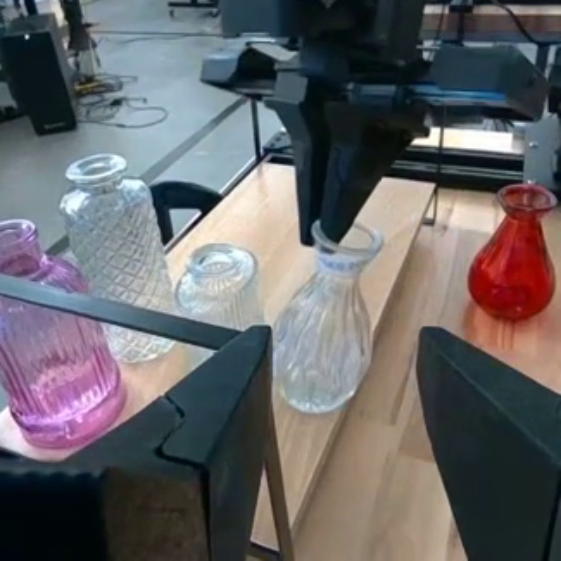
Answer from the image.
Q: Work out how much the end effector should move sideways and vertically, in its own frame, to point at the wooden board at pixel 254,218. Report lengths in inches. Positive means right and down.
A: [-2.2, 3.7]
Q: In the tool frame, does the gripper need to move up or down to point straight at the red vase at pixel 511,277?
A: down
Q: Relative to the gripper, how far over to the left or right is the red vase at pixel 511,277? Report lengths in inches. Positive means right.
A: 6.1
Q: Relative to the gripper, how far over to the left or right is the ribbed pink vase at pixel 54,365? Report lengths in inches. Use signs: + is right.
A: -5.7
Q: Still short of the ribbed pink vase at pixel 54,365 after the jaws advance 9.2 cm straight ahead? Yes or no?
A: yes
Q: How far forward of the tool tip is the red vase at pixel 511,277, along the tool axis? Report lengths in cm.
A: 31.3
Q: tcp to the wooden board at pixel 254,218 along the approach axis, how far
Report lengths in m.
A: 0.419
